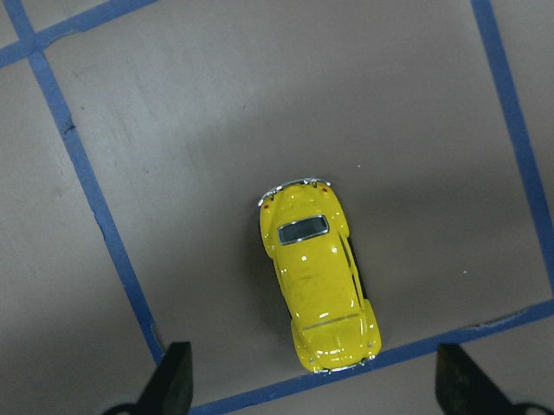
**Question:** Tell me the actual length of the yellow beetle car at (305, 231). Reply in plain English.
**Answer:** I'd guess 11cm.

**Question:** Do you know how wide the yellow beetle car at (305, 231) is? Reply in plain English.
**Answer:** It measures about 4cm.

